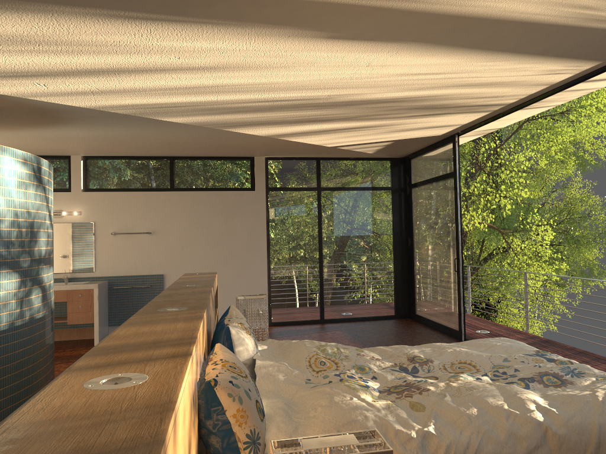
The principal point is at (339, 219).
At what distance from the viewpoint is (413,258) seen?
7.79m

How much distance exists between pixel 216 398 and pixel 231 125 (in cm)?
224

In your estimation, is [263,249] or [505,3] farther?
[263,249]

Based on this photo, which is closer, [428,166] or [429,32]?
[429,32]

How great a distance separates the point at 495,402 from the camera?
6.90 ft

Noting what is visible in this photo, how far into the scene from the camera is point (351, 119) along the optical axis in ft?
13.6

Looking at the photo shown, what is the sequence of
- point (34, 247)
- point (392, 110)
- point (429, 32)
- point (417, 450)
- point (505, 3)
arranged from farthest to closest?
point (392, 110) > point (34, 247) > point (429, 32) > point (505, 3) > point (417, 450)

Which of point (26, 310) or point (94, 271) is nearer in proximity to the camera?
point (26, 310)

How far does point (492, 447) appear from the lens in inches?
73.6

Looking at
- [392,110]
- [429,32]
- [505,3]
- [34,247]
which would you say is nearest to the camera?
[505,3]

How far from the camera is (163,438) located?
0.86 meters

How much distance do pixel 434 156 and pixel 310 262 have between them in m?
2.39

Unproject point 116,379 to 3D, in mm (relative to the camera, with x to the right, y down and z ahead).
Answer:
(-5734, 4125, 13418)

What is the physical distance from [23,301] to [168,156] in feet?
17.1

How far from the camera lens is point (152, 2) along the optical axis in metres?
1.59

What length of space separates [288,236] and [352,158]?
154 centimetres

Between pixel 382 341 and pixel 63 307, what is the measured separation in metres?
4.23

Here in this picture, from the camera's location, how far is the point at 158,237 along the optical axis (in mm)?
7243

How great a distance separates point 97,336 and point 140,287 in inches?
32.7

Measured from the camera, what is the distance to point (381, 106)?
383cm

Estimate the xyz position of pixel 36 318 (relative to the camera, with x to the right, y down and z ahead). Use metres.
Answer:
(-1.46, 0.48, 2.53)

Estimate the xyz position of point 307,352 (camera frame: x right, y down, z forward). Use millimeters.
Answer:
(-170, 702, 2749)

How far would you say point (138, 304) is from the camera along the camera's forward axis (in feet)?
23.4
